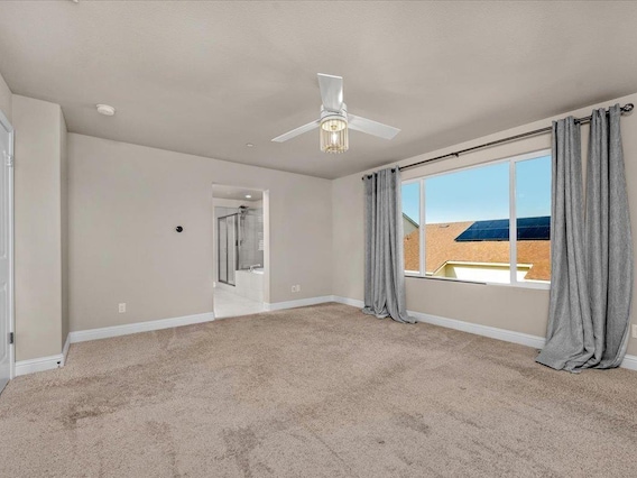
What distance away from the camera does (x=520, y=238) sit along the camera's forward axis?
11.7 ft

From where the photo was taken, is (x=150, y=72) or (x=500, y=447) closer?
(x=500, y=447)

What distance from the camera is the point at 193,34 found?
1875mm

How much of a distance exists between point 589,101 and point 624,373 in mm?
2384

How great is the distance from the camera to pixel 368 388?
2.39 metres

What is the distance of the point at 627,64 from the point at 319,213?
426cm

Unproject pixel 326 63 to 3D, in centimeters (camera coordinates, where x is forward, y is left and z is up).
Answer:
(218, -6, 123)

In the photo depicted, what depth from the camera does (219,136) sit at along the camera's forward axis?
3.63 m

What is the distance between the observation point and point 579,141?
302 centimetres

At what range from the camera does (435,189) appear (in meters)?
4.43

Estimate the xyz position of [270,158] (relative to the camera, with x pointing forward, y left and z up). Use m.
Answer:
(4.56, 0.71, 1.18)

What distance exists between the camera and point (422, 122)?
10.9 ft

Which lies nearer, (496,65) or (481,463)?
(481,463)

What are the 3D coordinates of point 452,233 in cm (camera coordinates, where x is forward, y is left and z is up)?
(425, -181, 7)

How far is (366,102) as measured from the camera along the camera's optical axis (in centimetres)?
279

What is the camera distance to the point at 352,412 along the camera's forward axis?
6.73 feet

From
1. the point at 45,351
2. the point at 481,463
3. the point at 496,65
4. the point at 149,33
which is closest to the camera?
the point at 481,463

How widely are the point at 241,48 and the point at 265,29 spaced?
0.25 metres

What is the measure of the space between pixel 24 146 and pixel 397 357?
12.8ft

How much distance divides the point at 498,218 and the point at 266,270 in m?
3.46

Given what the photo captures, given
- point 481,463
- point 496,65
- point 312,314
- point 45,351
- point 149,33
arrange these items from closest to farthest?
point 481,463 → point 149,33 → point 496,65 → point 45,351 → point 312,314

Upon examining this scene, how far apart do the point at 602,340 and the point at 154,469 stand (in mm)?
3557

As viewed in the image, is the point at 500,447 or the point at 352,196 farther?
the point at 352,196
